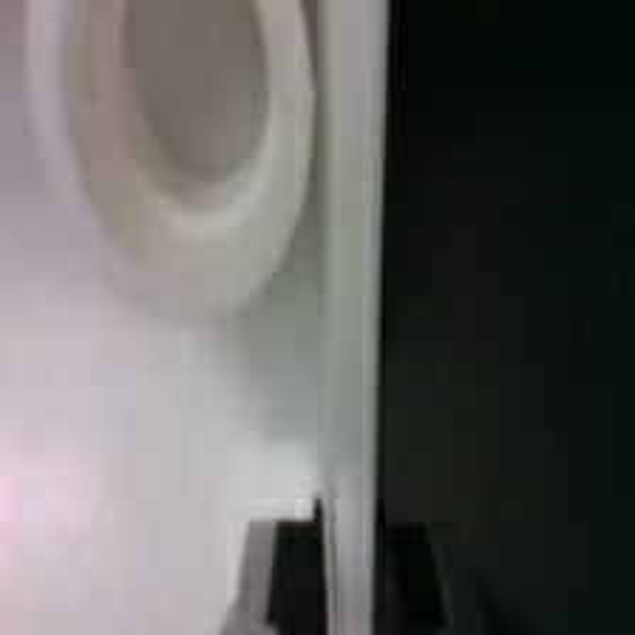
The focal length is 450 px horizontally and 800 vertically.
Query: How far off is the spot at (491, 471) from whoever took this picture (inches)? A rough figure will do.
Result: 4 inches
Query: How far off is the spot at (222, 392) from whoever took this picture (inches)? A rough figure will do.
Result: 4 inches
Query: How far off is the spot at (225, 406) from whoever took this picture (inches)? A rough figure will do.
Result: 4 inches
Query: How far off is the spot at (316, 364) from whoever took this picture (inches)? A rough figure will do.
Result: 4 inches
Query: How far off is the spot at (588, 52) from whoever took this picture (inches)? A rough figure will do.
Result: 4 inches
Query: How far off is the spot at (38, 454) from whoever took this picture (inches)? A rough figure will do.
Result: 4 inches
